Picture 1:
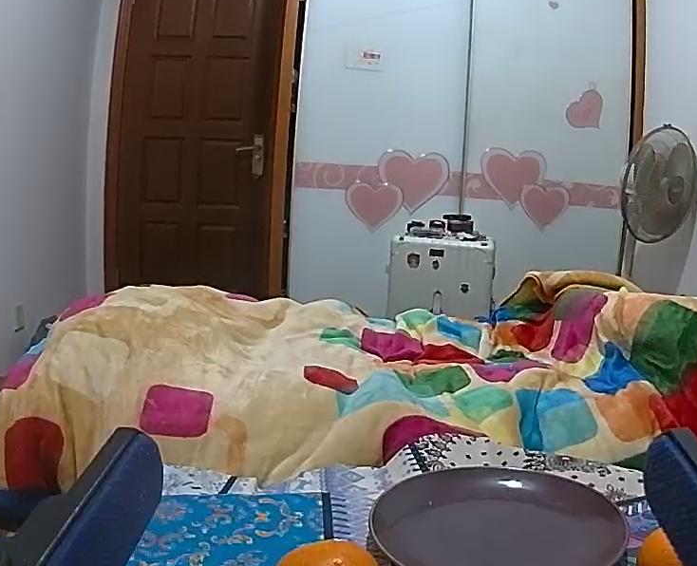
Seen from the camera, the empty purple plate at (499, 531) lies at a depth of 0.42 m.
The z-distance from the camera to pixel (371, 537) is 0.42 m.
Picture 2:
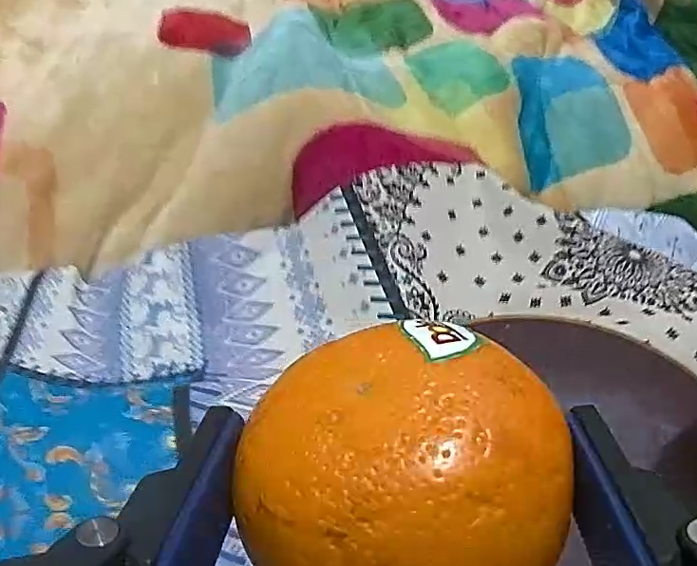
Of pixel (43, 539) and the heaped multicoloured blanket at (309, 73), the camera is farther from the heaped multicoloured blanket at (309, 73).
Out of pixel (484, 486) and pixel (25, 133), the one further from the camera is pixel (25, 133).
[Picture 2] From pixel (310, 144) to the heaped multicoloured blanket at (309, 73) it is 0.07 m.
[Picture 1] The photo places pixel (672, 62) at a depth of 2.01 m.
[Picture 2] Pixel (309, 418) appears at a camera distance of 0.10 m.
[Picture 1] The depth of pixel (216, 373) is 0.80 m.
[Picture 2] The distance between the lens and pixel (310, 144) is 0.35 m.
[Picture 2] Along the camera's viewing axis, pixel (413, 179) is 0.35 m out.
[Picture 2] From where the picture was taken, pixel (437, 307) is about 0.31 m away.
